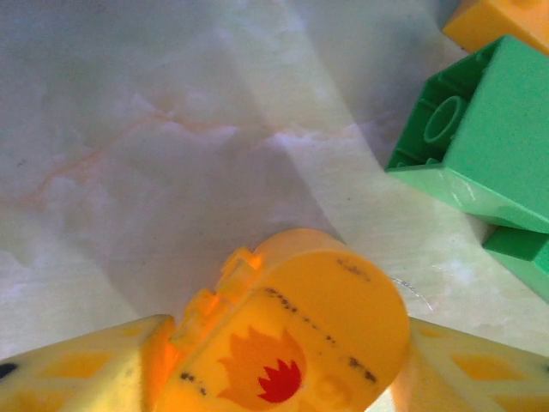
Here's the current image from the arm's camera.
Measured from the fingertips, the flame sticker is 2.9 centimeters away.
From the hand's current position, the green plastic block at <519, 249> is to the right.
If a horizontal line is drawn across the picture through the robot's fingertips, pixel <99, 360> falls below it.
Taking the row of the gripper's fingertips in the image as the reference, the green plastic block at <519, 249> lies above it.
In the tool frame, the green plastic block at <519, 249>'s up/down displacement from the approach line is 1.6 centimeters up.
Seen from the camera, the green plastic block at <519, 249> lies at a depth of 9.3 centimeters.
